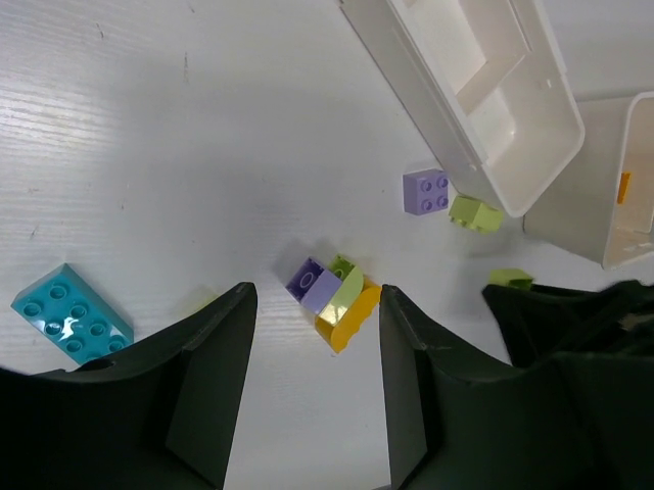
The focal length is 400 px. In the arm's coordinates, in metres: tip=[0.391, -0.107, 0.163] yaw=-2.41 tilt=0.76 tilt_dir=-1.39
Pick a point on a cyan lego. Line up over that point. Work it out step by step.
Cyan lego: pixel (59, 303)
Going straight down, the gripper lands at: (223, 222)
Gap right in the picture ≈ -0.101 m
Gap up in the picture ≈ -0.037 m
Picture right, in the arm's axes = (cos(yaw), sin(yaw)) = (cos(-2.41), sin(-2.41)) = (-0.744, -0.668)
Picture up, in the arm's axes = (-sin(yaw), cos(yaw)) = (0.668, -0.744)
Move = gap right × picture right + gap up × picture up = -0.101 × (-0.744, -0.668) + (-0.037) × (0.668, -0.744) = (0.050, 0.095) m
Target = tip + move = (0.391, -0.107) + (0.050, 0.095) = (0.441, -0.012) m
Distance to move = √(0.050² + 0.095²) = 0.107 m
Already lined up (within 0.02 m)? 0.107 ≥ 0.02, so no
